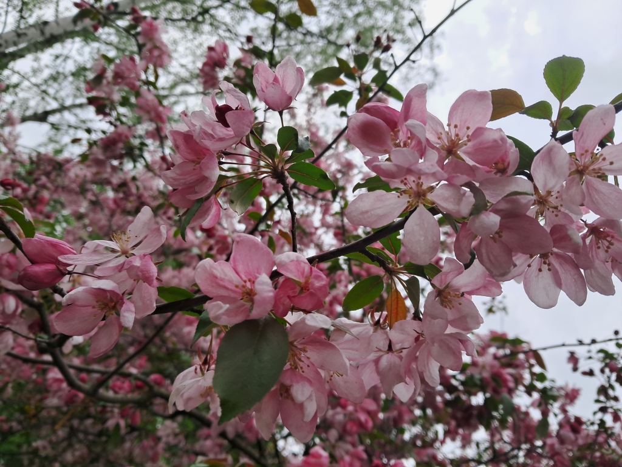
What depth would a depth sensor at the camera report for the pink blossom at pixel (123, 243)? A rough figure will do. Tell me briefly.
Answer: 23 centimeters.
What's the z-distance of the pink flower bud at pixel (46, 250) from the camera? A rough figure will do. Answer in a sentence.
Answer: The depth is 21 centimeters.
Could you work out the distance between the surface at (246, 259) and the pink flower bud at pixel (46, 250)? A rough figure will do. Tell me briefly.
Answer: Estimated: 10 centimeters.
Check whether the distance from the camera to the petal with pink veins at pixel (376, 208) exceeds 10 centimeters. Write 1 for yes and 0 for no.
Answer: 1
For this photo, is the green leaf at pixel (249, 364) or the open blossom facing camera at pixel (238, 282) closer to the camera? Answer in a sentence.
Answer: The nearer one is the green leaf.
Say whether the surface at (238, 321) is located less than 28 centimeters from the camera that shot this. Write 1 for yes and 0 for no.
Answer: 1
